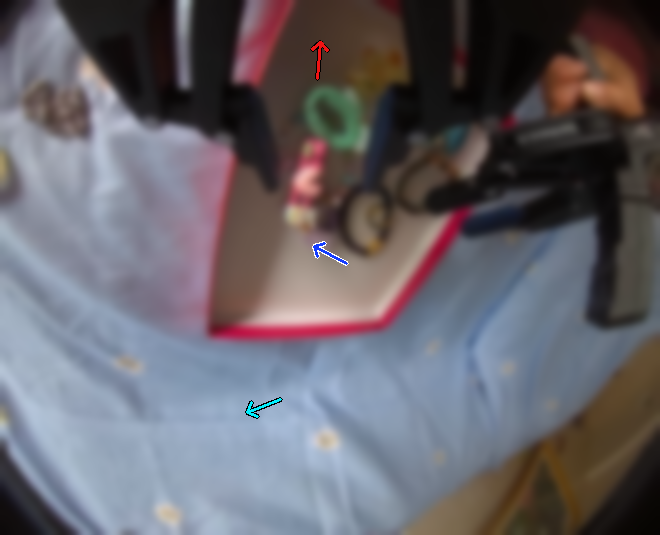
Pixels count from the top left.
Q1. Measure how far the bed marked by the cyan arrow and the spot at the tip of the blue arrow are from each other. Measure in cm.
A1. 29.4 cm

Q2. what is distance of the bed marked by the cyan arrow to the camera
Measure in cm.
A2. 31.7 cm

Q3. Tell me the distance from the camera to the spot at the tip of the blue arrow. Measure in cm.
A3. 20.2 cm

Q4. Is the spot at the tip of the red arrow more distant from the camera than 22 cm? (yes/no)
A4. No

